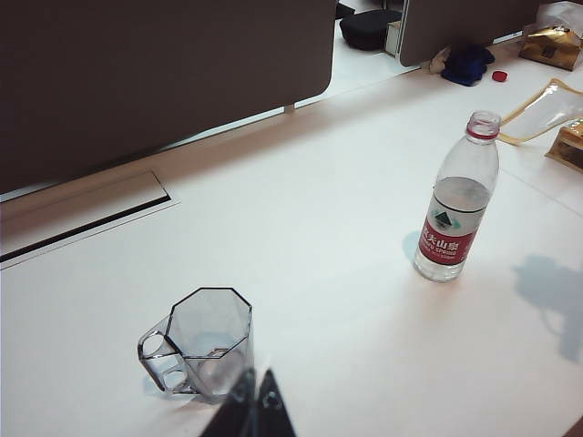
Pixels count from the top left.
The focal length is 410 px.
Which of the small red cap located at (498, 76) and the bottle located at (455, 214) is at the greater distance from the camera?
The small red cap.
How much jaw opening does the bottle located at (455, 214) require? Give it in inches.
About 2.4 in.
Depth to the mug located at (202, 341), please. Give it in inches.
About 18.1 in.
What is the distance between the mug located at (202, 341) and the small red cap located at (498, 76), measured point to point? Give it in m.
About 0.934 m.
